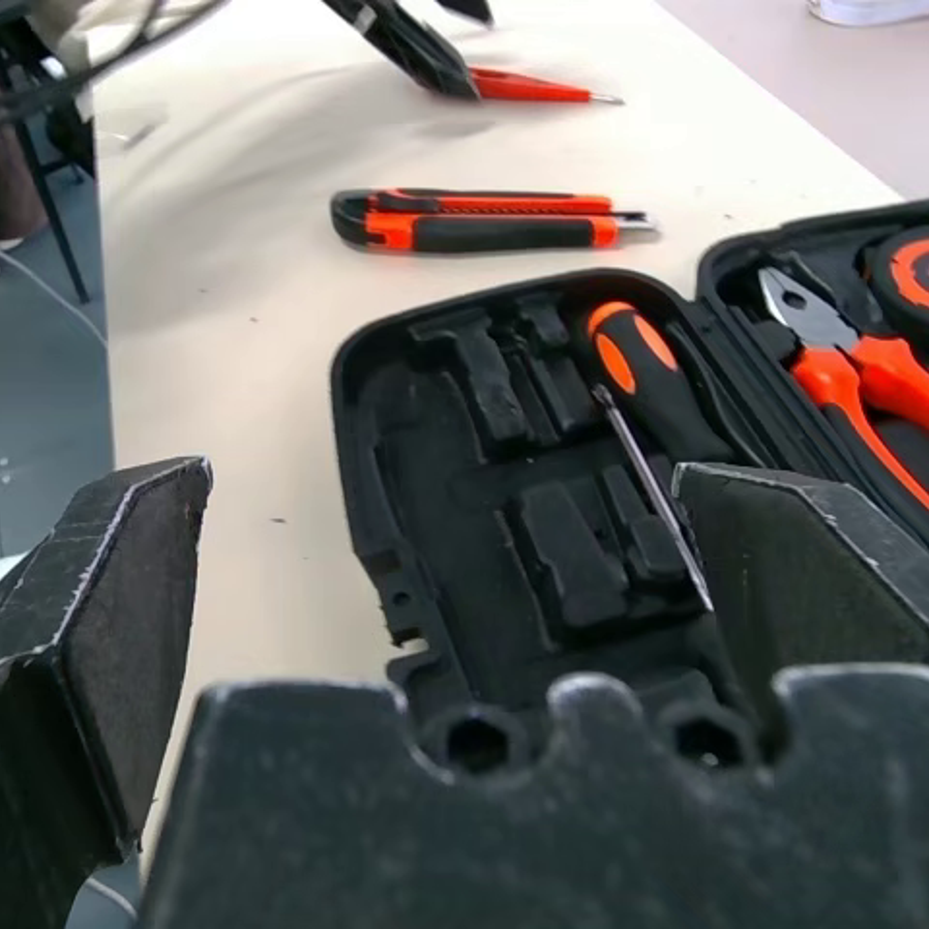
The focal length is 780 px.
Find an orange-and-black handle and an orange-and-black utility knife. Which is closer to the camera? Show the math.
Orange-and-black handle: pixel (649, 386), depth ≈ 27.2 cm
Orange-and-black utility knife: pixel (409, 217), depth ≈ 36.2 cm
Comparison: 27.2 < 36.2
Closer to the camera: orange-and-black handle
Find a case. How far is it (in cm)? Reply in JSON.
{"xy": [521, 560], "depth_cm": 24.9}
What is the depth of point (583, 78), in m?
0.464
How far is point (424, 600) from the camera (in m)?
0.223
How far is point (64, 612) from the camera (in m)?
0.061
